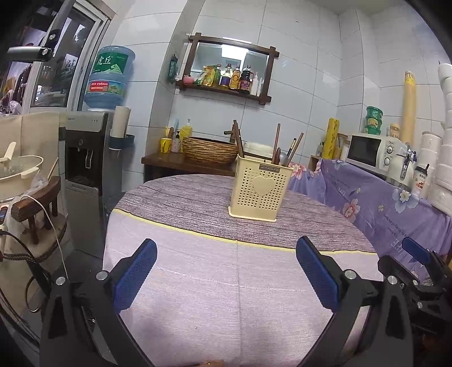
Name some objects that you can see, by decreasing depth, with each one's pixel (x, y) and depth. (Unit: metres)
1. yellow pump bottle: [186, 130], 1.261 m
2. woven wicker basket: [206, 151], 0.972 m
3. black water dispenser: [93, 173], 0.741 m
4. blue water jug: [106, 88], 0.639 m
5. wooden chopstick: [236, 129], 0.443 m
6. beige plastic utensil holder: [260, 188], 0.421 m

